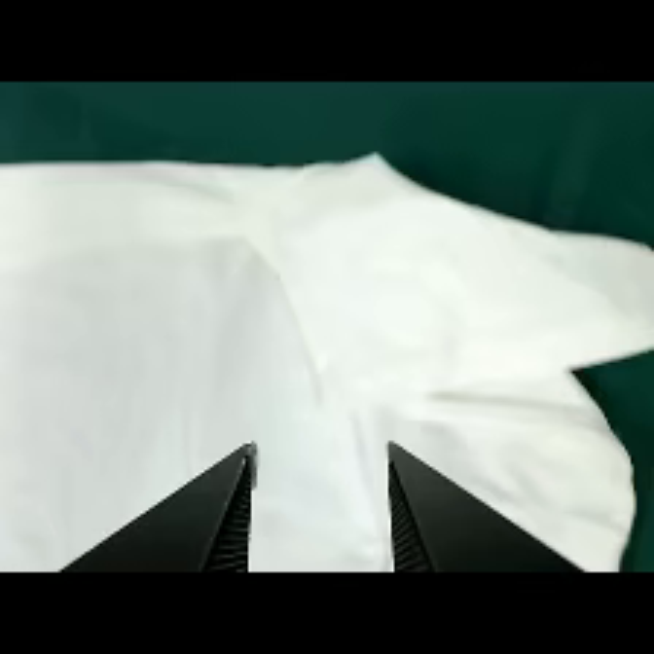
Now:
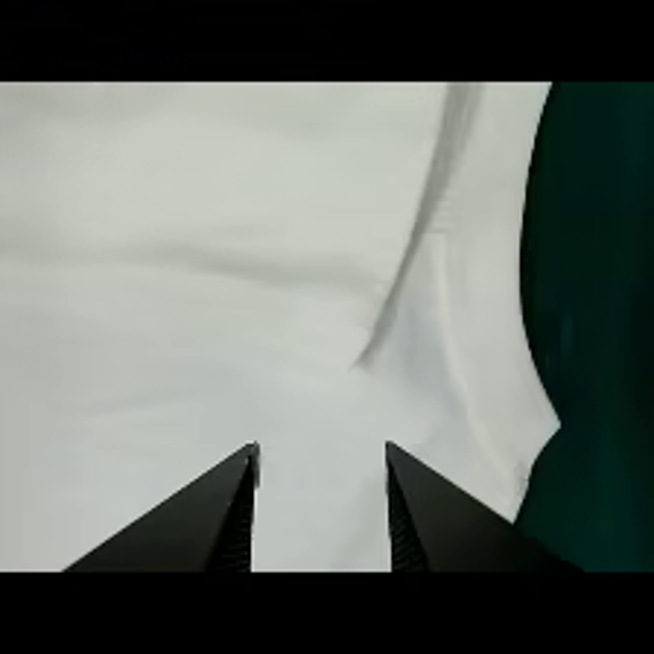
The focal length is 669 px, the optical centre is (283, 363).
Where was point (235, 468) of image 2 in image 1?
on the gripper
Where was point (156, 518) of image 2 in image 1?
on the gripper
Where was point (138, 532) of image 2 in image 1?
on the gripper
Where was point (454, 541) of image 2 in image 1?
on the gripper
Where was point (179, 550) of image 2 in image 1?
on the gripper
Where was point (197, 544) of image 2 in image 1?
on the gripper
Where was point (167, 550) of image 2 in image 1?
on the gripper
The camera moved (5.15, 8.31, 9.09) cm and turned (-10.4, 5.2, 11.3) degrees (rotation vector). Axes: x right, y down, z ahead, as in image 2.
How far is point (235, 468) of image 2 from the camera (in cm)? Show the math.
Match in image 1: it moves with the camera, so can't triangulate
Estimated depth ≈ 14.9 cm
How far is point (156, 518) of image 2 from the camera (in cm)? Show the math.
Match in image 1: it moves with the camera, so can't triangulate
Estimated depth ≈ 12.2 cm
